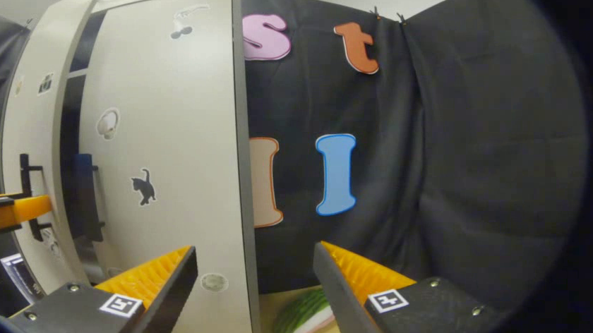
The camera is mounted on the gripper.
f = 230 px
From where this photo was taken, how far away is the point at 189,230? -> The camera is 10.9 inches from the point at 189,230.
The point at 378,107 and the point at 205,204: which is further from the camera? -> I think the point at 378,107.
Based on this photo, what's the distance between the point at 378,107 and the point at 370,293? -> I'd say 31.3 inches.
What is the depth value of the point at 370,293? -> 3.5 inches or so.
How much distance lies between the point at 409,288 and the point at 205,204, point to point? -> Around 10.5 inches, point to point.
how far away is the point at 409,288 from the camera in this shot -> It's about 3.2 inches away.
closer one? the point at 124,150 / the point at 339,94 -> Closer: the point at 124,150
